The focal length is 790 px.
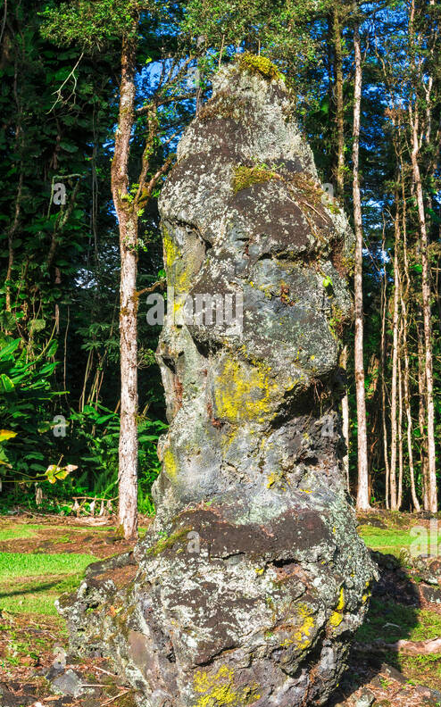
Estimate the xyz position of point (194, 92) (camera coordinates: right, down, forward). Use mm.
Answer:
(-354, -3480, 10459)

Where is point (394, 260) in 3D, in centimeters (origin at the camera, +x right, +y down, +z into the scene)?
(406, -218, 1854)

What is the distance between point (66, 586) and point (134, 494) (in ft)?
8.12

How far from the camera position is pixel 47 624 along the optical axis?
5705mm

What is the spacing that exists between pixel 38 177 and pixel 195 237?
41.0 feet

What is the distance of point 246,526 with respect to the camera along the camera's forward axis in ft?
13.1

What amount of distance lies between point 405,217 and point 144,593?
15.4 metres

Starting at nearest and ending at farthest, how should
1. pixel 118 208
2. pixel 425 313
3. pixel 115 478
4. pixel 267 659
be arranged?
pixel 267 659 < pixel 118 208 < pixel 115 478 < pixel 425 313

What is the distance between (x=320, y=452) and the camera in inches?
174

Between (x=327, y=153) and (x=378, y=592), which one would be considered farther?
(x=327, y=153)

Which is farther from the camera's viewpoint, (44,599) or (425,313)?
(425,313)

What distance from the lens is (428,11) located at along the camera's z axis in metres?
17.1

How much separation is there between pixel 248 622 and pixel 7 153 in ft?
48.3

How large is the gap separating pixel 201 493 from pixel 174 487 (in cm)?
20

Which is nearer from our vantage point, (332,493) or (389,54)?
(332,493)

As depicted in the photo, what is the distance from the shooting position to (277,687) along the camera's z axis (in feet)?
12.1

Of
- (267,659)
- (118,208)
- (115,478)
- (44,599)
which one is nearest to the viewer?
(267,659)

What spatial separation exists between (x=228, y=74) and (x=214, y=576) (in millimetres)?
3033

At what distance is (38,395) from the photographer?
1343 centimetres

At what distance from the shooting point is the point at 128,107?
32.9 ft

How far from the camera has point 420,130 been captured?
17.9 metres

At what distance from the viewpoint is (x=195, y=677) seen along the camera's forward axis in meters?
3.64

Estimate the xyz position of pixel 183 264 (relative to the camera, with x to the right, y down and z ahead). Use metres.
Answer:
(-0.22, -0.52, 4.58)
